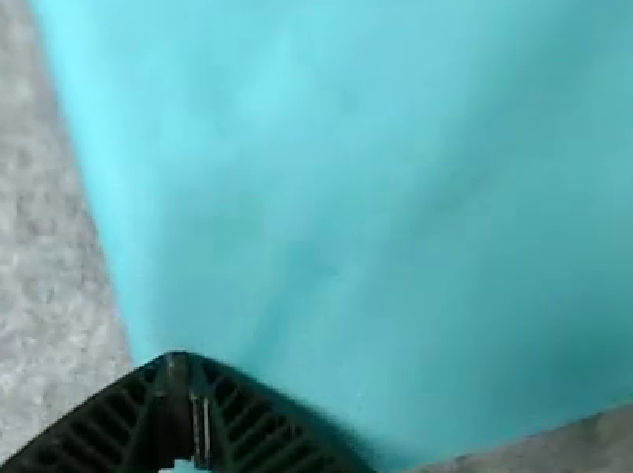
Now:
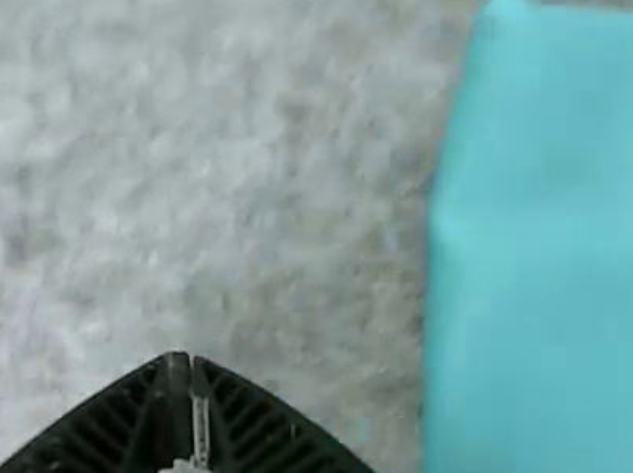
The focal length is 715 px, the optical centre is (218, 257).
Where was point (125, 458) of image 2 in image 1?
on the gripper
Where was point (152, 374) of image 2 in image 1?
on the gripper
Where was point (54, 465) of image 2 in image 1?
on the gripper
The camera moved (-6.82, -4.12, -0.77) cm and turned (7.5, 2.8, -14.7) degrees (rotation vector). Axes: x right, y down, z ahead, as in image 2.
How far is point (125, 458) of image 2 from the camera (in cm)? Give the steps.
Same point in image 1: it moves with the camera, so can't triangulate
Depth by eye ≈ 10.1 cm
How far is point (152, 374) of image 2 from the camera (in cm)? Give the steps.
Same point in image 1: it moves with the camera, so can't triangulate
Depth by eye ≈ 12.1 cm
